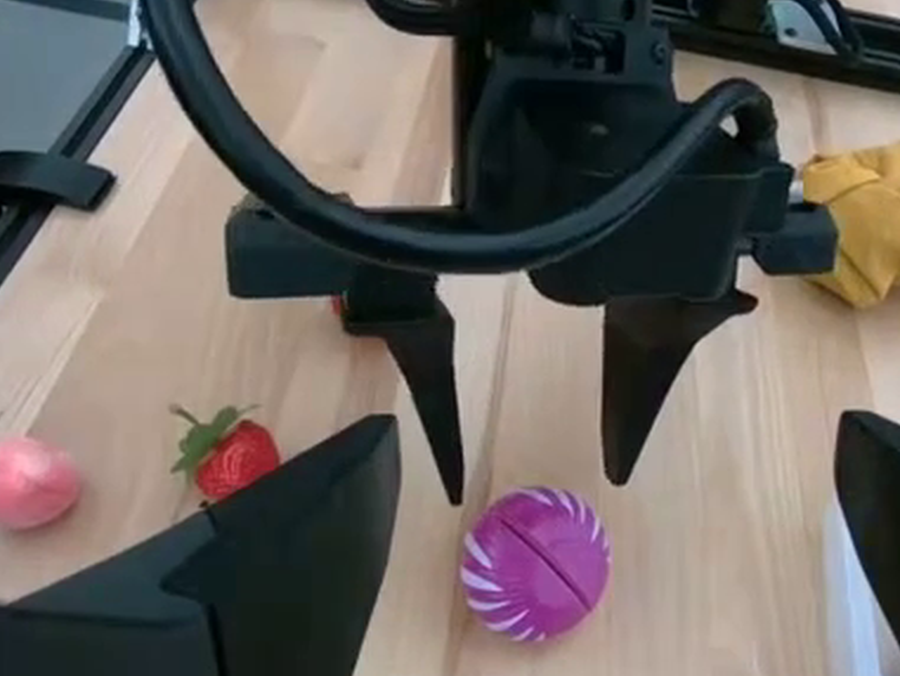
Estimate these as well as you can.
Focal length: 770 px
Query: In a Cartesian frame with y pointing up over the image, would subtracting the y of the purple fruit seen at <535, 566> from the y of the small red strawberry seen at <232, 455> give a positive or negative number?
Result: positive
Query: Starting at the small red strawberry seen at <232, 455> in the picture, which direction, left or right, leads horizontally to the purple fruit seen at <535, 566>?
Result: right
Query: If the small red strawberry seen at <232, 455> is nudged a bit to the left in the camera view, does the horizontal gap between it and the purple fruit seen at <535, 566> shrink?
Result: no
